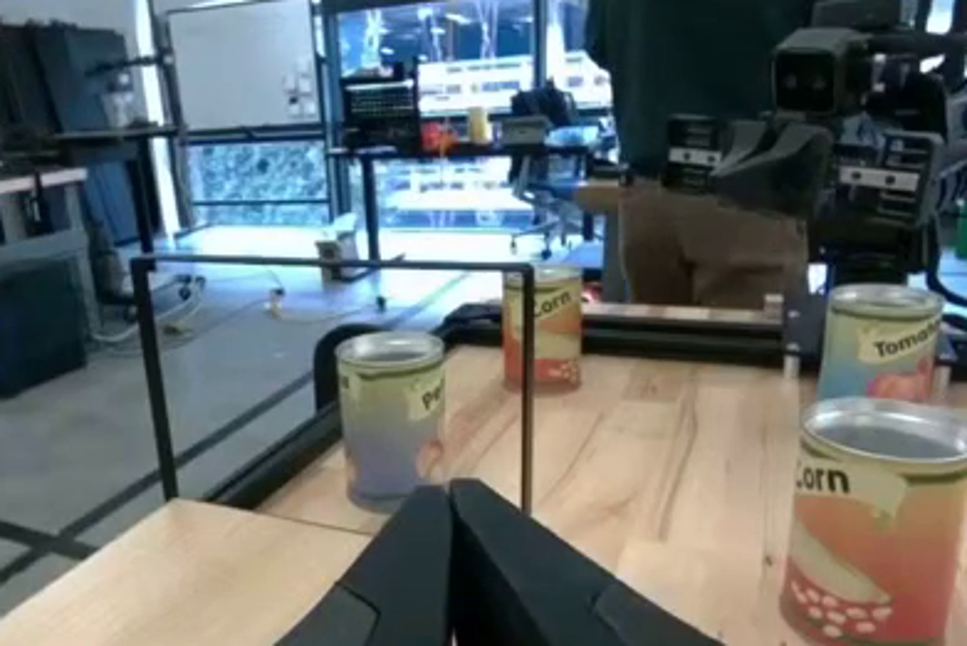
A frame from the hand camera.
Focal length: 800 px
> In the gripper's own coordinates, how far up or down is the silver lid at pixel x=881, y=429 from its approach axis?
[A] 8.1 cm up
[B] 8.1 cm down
B
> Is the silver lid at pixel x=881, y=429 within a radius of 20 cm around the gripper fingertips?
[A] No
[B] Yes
A
